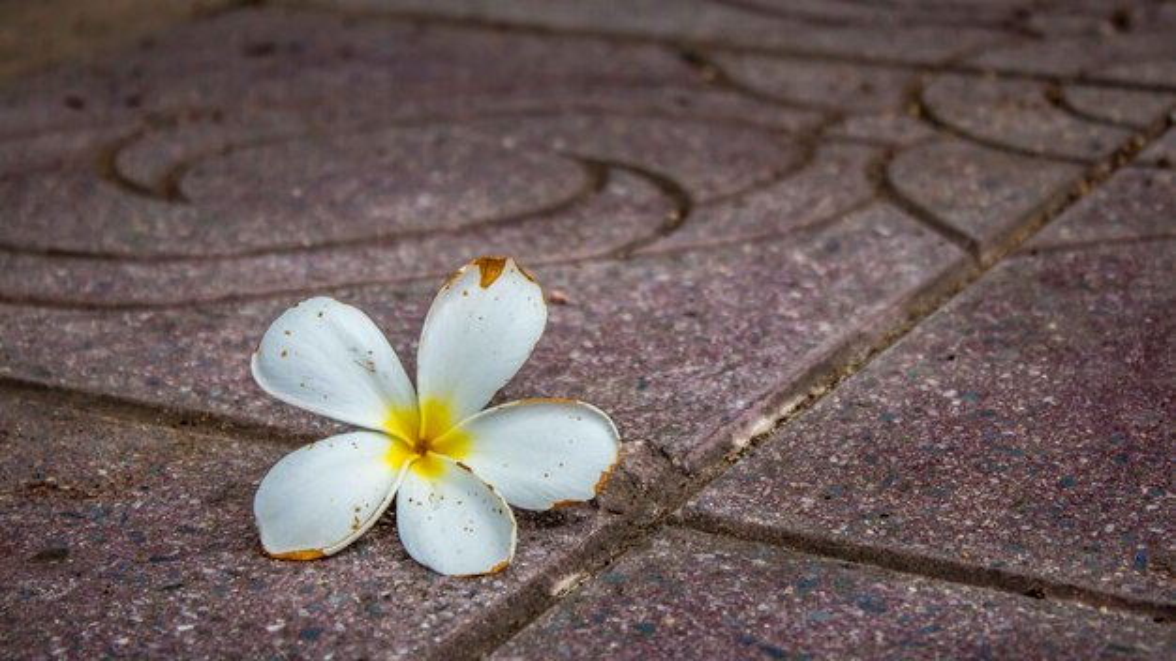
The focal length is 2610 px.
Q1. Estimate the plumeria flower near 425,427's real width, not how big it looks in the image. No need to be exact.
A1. About 0.06 m, judging by the image.

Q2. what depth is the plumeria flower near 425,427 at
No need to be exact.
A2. Close to 0.49 m.

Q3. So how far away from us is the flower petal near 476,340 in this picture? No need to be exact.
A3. It's roughly 0.49 m from the lens.

